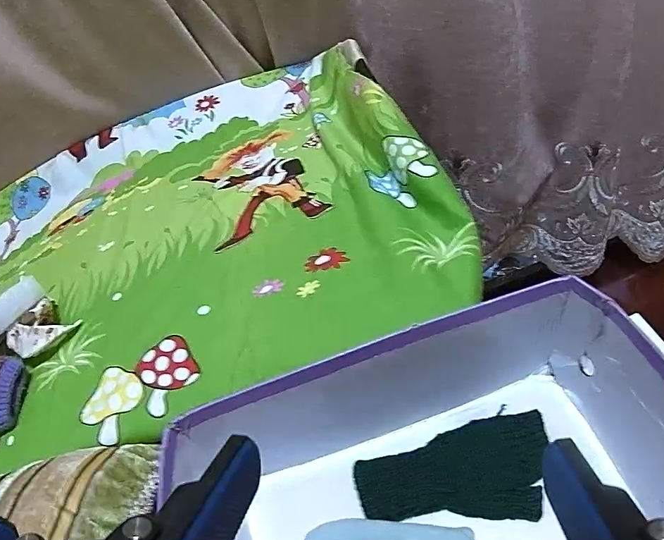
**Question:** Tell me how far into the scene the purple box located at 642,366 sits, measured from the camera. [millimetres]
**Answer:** Roughly 219 millimetres

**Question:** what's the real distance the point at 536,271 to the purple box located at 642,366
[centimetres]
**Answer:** Roughly 82.6 centimetres

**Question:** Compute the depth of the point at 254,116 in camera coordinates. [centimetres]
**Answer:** Roughly 66.6 centimetres

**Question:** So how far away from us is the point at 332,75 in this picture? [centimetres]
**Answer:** Roughly 53.9 centimetres

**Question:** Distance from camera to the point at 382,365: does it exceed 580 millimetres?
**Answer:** No

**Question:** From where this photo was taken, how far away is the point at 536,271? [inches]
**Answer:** Roughly 38.7 inches

